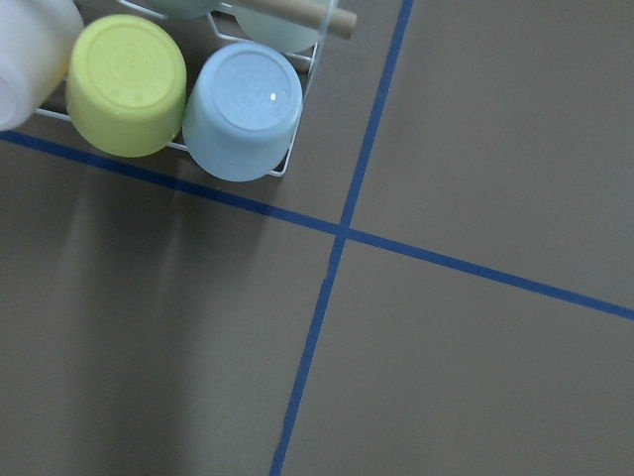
depth of the spot at pixel (43, 267) - 378 millimeters
depth at the spot at pixel (211, 93) - 242 millimeters
point-to-point distance the spot at pixel (211, 93)–the spot at pixel (236, 380) - 257 millimeters
the spot at pixel (489, 338) vs the spot at pixel (1, 373) nearer - The spot at pixel (1, 373)
camera range to the spot at pixel (338, 69) - 415 millimeters
depth at the spot at pixel (236, 380) - 402 millimeters
